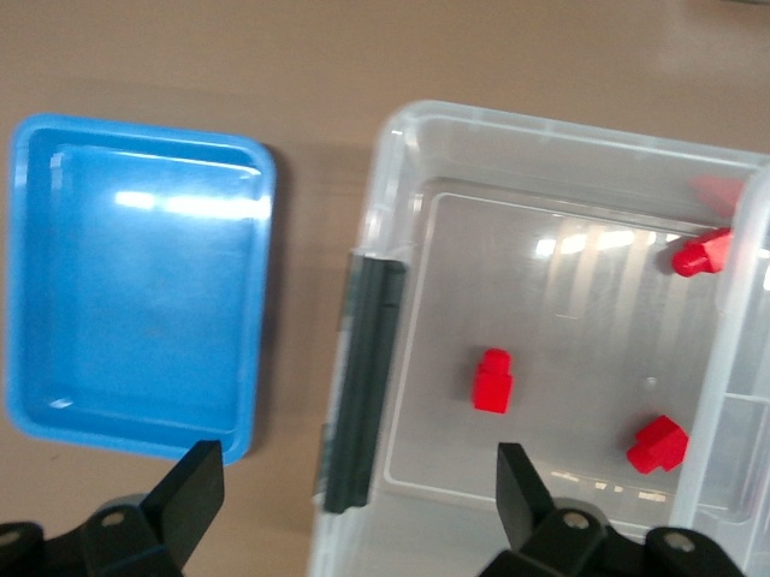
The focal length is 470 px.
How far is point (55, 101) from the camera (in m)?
0.467
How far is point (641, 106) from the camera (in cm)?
43.0
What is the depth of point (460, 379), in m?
0.473
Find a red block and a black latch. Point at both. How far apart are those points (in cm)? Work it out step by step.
Red block: at (492, 380), depth ≈ 43.1 cm
Black latch: at (362, 385), depth ≈ 30.9 cm
Offset in the image plane ≈ 11.5 cm
Depth offset = 43.1 − 30.9 = 12.2 cm
Straight-line distance = √(offset in the image plane² + depth offset²) = √(11.5² + 12.2²) = 16.8 cm
